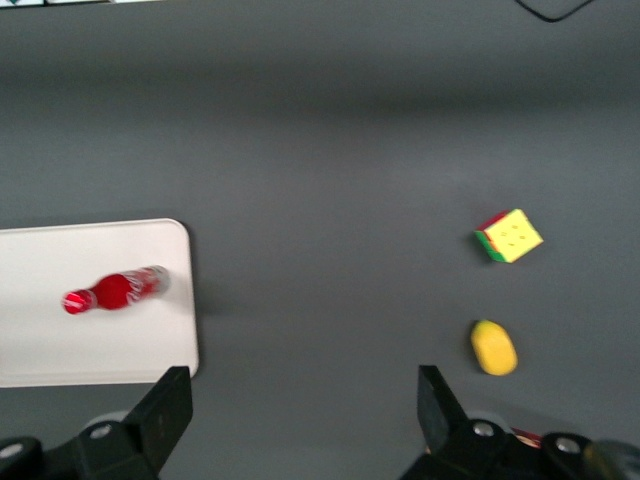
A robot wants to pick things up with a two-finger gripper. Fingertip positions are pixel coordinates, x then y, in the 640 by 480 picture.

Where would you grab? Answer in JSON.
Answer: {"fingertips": [[495, 208], [521, 258]]}

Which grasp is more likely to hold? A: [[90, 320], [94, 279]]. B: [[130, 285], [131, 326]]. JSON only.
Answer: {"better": "A", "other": "misses"}

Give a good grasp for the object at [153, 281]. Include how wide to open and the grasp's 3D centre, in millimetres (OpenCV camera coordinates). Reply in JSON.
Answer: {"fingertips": [[93, 328], [94, 270]], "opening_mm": 69, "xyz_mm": [-274, 70, 455]}

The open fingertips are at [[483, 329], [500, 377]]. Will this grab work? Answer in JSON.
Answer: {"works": false, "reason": "finger_hits_object"}

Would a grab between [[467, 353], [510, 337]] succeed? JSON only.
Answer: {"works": true}

